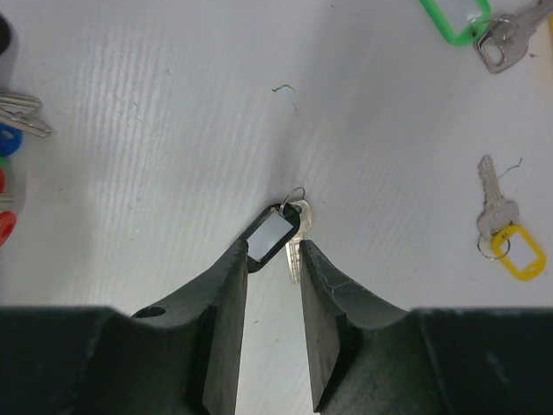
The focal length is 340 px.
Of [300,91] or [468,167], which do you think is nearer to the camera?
[300,91]

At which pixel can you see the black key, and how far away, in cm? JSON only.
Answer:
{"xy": [274, 233], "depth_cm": 18.9}

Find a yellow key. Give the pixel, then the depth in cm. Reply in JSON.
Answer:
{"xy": [518, 252], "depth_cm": 20.9}

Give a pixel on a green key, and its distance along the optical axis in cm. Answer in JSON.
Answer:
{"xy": [454, 11], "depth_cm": 15.5}

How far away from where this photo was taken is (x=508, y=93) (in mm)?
173

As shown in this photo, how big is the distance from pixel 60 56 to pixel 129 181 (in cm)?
6.1

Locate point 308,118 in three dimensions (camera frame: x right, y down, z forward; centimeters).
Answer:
(1.6, -4.4, 16.8)

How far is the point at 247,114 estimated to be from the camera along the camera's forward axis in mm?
165

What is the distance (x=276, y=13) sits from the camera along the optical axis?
150 millimetres

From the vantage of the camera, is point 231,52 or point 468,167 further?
point 468,167

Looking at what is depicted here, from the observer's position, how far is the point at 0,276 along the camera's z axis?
0.601 feet

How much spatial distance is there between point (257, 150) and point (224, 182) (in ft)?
0.078

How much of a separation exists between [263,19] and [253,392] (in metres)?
0.224

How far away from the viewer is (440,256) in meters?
0.206

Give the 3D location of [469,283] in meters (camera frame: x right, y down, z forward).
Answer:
(0.123, 0.048, 0.216)

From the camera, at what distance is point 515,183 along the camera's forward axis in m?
0.193

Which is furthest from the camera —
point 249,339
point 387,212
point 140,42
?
point 249,339

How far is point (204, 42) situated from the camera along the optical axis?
15.2 cm

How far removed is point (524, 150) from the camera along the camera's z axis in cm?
18.6

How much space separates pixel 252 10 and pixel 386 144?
0.090 meters
